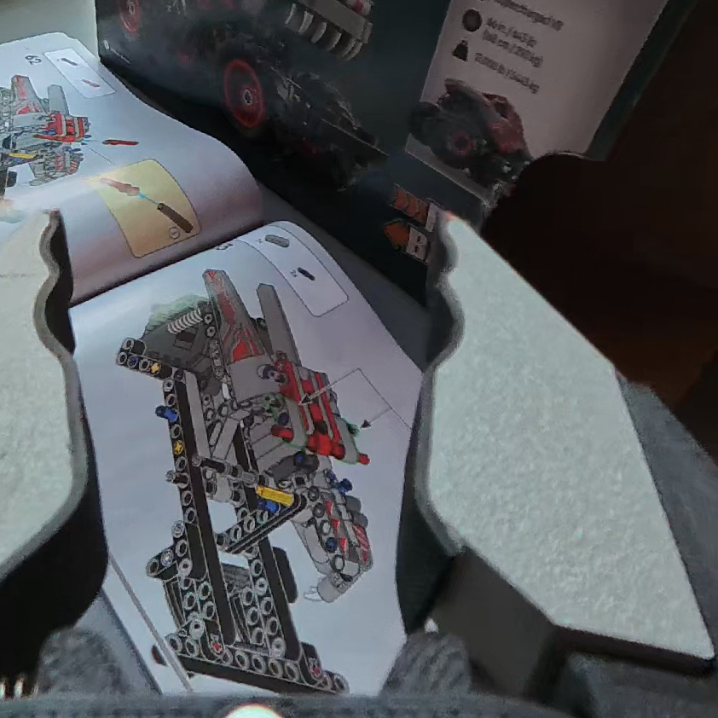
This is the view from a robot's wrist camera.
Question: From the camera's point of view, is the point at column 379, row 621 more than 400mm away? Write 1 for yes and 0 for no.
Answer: 0

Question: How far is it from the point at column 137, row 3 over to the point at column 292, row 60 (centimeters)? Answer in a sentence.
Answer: Measured in 3D, the distance from the point at column 137, row 3 to the point at column 292, row 60 is 10.2cm.

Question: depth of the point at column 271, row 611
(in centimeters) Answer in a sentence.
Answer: The range from the camera to the point at column 271, row 611 is 19.0cm.

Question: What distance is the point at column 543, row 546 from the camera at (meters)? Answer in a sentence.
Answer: From where the picture was taken, the point at column 543, row 546 is about 0.075m away.

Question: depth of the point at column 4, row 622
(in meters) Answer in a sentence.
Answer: The distance between the lens and the point at column 4, row 622 is 0.063m.

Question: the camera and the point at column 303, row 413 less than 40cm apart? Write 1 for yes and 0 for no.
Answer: 1

